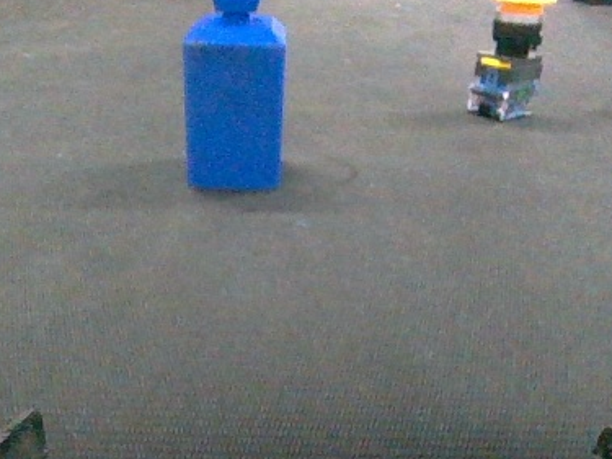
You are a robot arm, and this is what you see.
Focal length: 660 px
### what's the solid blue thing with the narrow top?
a blue bottle-like container

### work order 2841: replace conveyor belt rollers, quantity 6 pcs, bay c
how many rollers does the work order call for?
it calls for 6 pcs.

### How far is the spot at pixel column 18, row 170 beyond the spot at pixel column 335, row 404 as seen from the camera?
14.6 centimeters

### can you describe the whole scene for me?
a plain grey surface with a fine texture fills most of the view. a boxy blue container stands toward the upper left, and a small stacked object with orange, black and yellow parts is at the upper right. dark tips poke in at the two bottom corners, probably the gripper's fingers.

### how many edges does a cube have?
twelve edges

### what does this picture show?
a blue bottle-like container and a small stack of colorful pieces stand on a grey textured surface.

